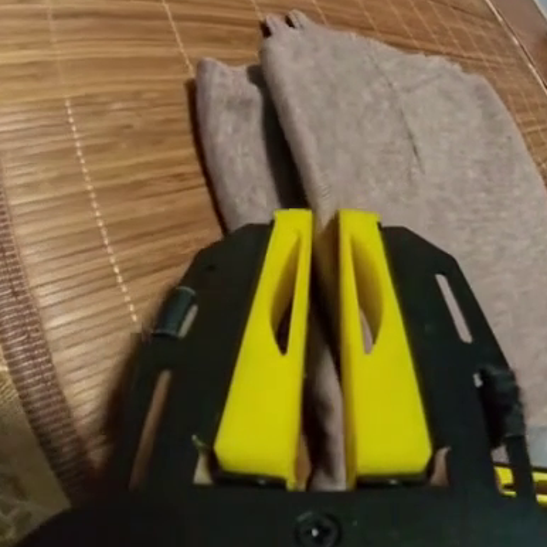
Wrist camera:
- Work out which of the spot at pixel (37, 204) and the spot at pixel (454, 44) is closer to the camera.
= spot at pixel (37, 204)
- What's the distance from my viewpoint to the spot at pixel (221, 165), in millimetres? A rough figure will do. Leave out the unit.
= 181
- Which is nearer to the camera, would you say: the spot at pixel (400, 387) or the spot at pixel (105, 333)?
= spot at pixel (400, 387)
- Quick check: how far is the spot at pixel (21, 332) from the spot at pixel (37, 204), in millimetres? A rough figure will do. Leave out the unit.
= 50
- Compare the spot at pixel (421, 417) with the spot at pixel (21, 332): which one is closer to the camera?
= spot at pixel (421, 417)
